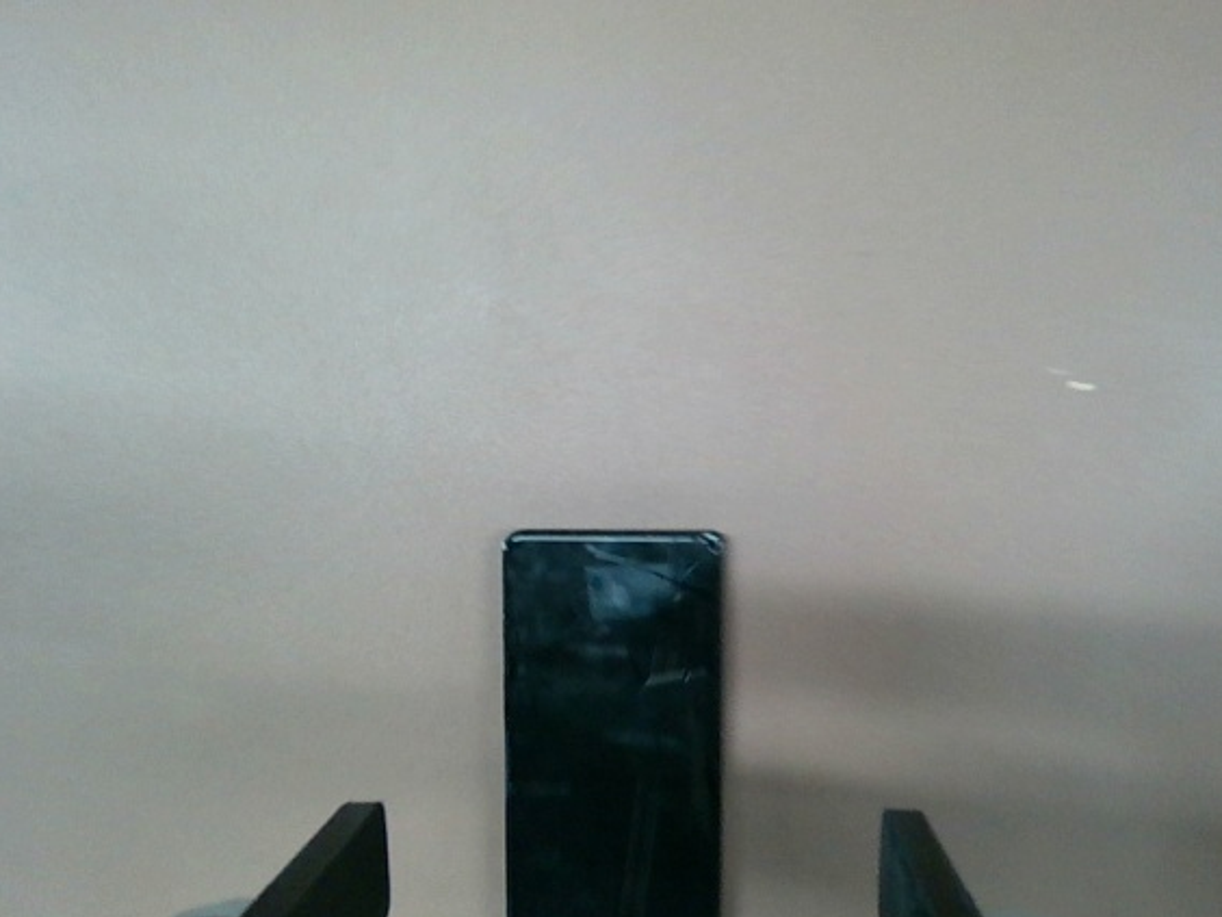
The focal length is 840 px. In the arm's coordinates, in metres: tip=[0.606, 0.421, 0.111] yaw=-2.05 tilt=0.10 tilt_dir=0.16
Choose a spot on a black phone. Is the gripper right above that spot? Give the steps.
Black phone: pixel (612, 612)
Spot straight below the gripper: (679, 695)
Error right in the picture ~ -0.021 m
Error up in the picture ~ 0.027 m
Picture right, in the arm's axes = (cos(yaw), sin(yaw)) = (cos(-2.05), sin(-2.05)) = (-0.461, -0.887)
Picture up, in the arm's axes = (-sin(yaw), cos(yaw)) = (0.887, -0.461)
Move = error right * picture right + error up * picture up = -0.021 * (-0.461, -0.887) + 0.027 * (0.887, -0.461) = (0.034, 0.006) m
Target = tip + move = (0.606, 0.421) + (0.034, 0.006) = (0.640, 0.427) m
Length of the move = sqrt(0.034**2 + 0.006**2) = 0.035 m
Lined up (within 0.02 m)? 0.035 >= 0.02, so no
